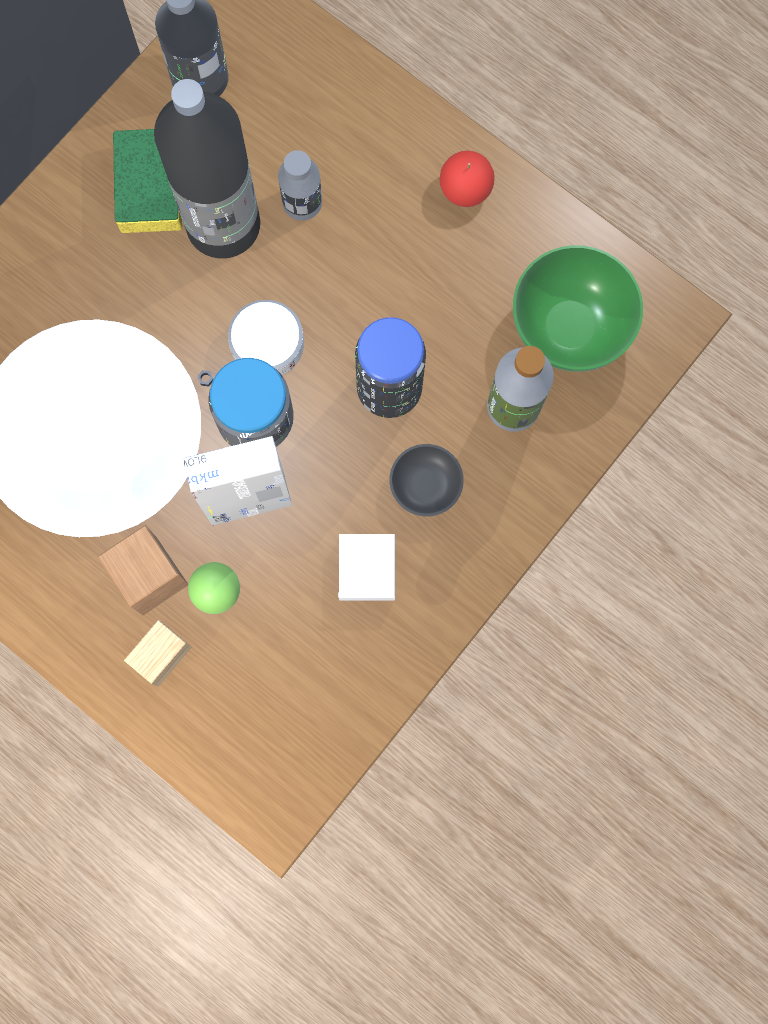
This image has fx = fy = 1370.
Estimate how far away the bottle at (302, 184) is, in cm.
154.1
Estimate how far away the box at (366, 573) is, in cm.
151.5
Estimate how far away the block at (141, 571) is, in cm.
144.0
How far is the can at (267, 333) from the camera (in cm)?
153.2
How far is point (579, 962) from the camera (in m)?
2.26
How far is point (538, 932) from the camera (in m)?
2.27
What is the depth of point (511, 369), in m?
1.43
